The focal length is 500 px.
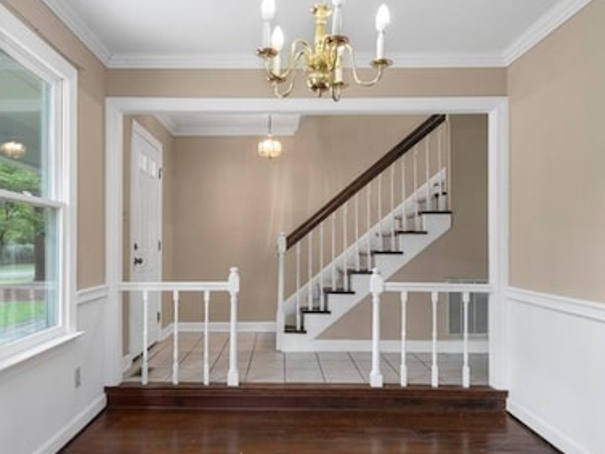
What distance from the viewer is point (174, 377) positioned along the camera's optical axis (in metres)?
3.69

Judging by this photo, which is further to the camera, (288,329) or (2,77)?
(288,329)

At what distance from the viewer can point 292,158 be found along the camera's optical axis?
583 cm

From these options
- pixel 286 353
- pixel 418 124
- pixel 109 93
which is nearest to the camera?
pixel 109 93

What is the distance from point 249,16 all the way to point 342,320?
315 cm

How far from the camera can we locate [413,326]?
5.11m

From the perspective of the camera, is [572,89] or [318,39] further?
[572,89]

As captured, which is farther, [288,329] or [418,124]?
[418,124]

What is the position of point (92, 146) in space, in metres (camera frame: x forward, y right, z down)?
(3.27, -1.44, -0.55)

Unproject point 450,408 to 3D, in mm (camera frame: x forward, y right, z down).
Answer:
(3659, 1031, 1274)

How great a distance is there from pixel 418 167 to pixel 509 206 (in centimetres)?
174

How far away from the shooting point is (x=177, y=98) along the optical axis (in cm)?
357

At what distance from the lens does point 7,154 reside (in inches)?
92.3

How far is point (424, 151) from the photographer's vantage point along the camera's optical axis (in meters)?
5.29

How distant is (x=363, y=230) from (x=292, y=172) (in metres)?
1.11

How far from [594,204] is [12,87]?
3.04 meters

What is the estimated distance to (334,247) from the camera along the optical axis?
5.22m

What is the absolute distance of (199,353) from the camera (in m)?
4.71

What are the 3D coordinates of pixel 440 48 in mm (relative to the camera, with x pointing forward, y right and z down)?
(3561, 975, -1276)

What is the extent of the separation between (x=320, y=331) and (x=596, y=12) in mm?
3396

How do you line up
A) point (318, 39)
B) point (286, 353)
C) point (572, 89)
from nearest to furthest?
point (318, 39) → point (572, 89) → point (286, 353)

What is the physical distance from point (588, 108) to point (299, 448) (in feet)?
8.07

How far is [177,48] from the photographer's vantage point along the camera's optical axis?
11.2 ft
